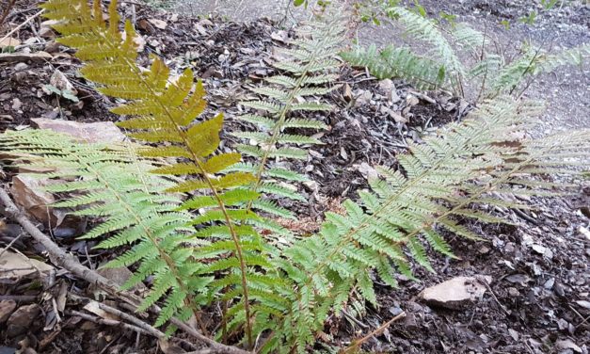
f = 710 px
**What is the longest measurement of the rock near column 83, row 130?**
0.18 meters

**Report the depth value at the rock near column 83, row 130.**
1.36 meters

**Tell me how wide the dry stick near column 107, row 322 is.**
0.01 meters

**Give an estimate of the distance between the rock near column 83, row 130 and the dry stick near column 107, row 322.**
0.45 meters

